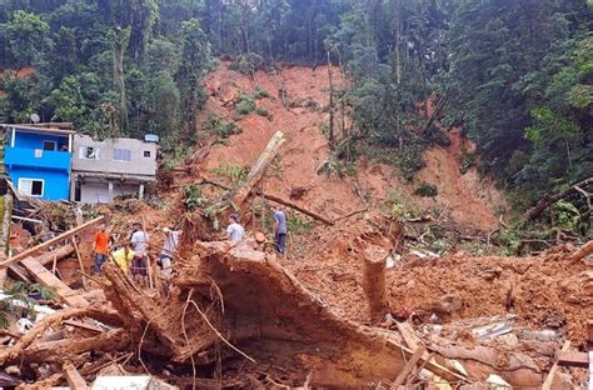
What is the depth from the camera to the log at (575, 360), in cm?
488.3
